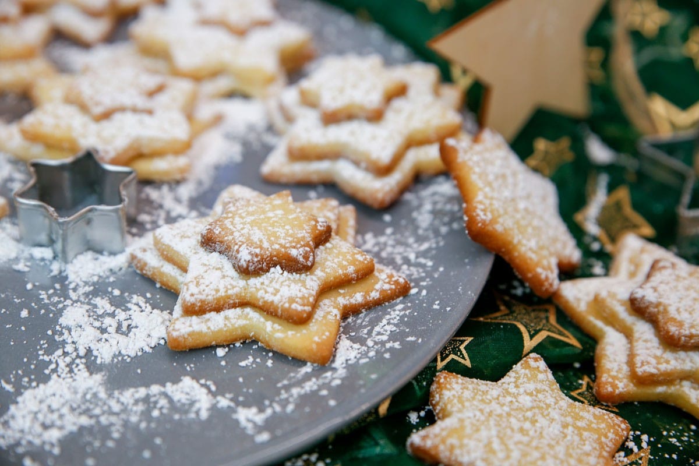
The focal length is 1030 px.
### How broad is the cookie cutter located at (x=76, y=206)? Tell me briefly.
Close to 3.2 centimeters.

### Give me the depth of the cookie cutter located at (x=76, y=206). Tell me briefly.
Roughly 29.5 centimeters.

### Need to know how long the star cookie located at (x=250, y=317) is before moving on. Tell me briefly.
Approximately 6.7 centimeters.

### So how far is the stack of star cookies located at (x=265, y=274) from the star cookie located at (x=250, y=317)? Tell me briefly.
1.1 centimeters or so.

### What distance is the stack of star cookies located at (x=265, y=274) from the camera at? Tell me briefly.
25.3 centimeters from the camera.

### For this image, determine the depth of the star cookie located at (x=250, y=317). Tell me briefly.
Approximately 25.1 centimeters.

